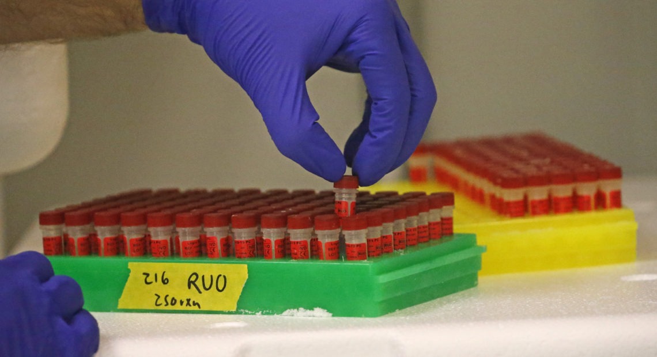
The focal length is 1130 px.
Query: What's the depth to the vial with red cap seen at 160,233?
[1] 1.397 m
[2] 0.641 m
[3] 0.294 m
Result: 2
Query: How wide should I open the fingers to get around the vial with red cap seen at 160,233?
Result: 0.012 m.
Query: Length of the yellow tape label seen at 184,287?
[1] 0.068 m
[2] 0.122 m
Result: 1
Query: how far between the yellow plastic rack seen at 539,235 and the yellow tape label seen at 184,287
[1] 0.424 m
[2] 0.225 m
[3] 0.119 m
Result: 2
